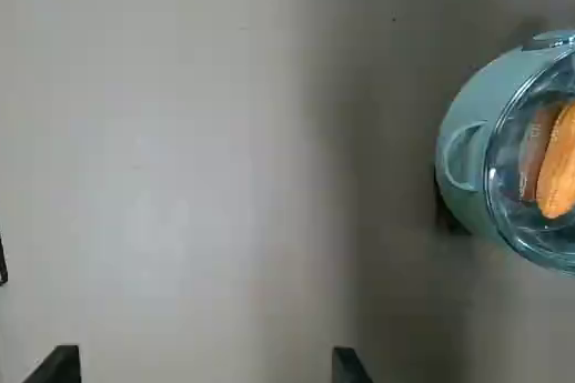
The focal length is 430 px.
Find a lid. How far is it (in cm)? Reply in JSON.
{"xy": [516, 149], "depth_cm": 52.6}
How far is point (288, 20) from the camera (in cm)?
52.1
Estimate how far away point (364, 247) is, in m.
0.590
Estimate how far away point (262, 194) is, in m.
0.577
